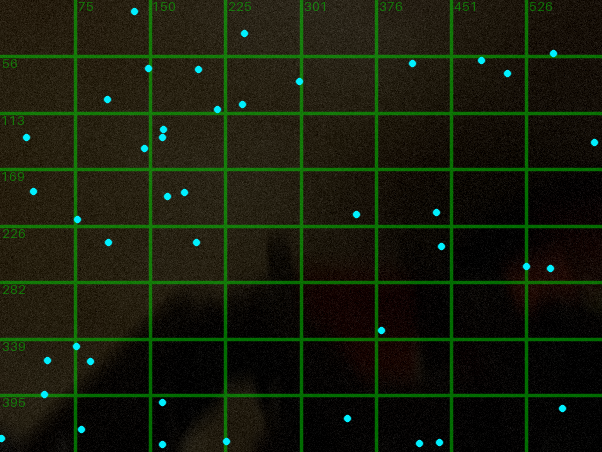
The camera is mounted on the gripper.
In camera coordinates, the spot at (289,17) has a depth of 27.7 cm.
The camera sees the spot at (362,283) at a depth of 15.0 cm.
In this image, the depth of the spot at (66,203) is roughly 31.3 cm.
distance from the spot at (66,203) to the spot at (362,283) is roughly 24.1 cm
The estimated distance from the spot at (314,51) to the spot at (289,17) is 2.4 cm.
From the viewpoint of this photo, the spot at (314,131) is 29.2 cm away.
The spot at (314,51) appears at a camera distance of 28.1 cm.
